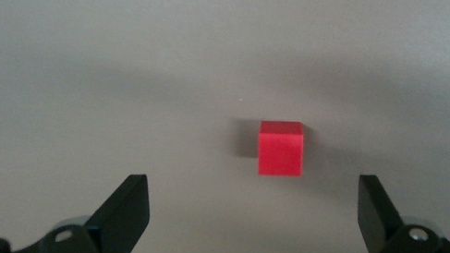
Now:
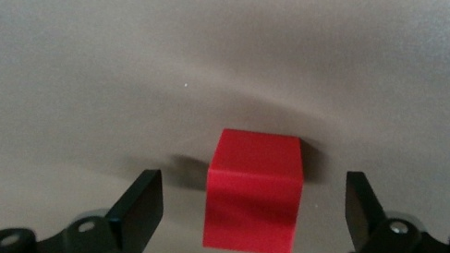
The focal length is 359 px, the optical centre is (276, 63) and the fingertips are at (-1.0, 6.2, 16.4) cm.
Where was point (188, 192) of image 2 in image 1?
[241, 150]
